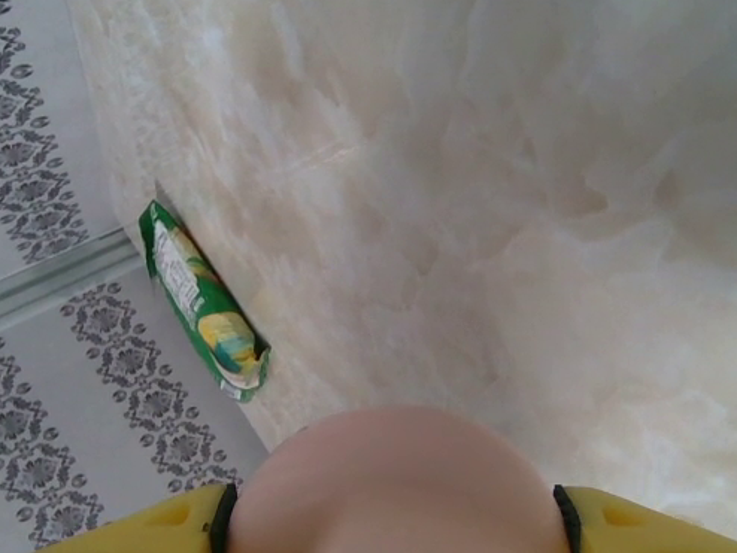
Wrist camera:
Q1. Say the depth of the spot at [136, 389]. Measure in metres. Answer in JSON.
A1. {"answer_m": 0.679}

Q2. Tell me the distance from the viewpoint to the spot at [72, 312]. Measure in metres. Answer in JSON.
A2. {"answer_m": 0.693}

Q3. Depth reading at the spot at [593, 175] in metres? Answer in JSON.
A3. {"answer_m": 0.129}

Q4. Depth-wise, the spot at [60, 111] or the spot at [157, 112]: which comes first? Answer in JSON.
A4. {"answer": "spot at [157, 112]"}

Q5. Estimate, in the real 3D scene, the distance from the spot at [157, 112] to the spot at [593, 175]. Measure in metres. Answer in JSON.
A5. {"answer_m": 0.309}

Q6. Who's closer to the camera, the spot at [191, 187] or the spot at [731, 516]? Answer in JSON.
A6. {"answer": "spot at [731, 516]"}

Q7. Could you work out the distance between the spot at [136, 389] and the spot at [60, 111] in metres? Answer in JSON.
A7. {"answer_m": 0.324}

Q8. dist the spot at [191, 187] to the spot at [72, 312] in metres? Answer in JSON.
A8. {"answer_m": 0.397}

